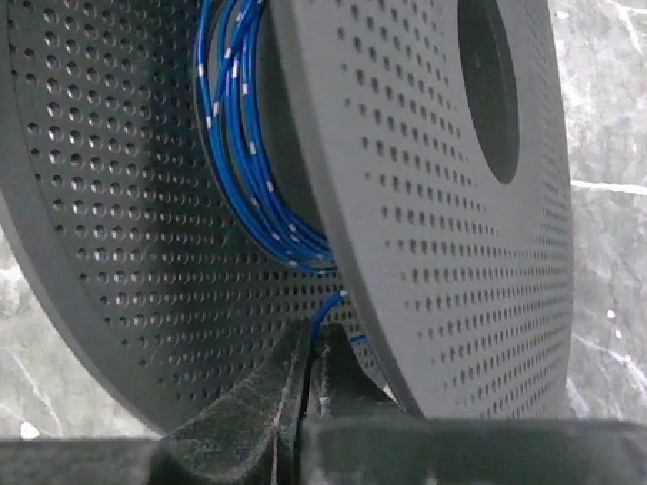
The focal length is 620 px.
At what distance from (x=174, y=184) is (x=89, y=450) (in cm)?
12.0

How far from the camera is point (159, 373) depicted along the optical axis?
139 millimetres

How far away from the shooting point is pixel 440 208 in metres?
0.122

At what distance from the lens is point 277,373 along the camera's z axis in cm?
10.7

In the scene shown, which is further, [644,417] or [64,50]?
[644,417]

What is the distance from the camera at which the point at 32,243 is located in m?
0.117

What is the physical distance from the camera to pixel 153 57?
0.476ft

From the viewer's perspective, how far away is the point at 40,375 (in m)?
0.322

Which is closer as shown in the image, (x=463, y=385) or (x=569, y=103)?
(x=463, y=385)

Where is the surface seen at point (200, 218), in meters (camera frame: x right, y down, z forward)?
(-0.030, -0.006, 0.155)

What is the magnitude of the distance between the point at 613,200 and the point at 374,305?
0.288 m

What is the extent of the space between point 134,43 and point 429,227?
80 mm

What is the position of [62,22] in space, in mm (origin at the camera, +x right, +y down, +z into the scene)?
(-53, -44, 127)

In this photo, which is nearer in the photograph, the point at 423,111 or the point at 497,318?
the point at 423,111

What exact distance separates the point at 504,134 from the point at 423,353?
4.41 inches

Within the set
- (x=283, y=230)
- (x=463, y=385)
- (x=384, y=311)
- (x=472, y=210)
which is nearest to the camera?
(x=384, y=311)

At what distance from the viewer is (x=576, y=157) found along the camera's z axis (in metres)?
0.337

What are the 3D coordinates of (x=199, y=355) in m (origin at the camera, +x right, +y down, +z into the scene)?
(-0.030, 0.028, 0.151)

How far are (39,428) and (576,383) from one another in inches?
10.85

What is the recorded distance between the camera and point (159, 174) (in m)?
0.145

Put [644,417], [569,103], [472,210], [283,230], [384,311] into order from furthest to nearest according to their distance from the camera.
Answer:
[569,103] > [644,417] > [283,230] > [472,210] > [384,311]

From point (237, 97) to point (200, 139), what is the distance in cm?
1.5

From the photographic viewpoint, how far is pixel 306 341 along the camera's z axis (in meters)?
0.128
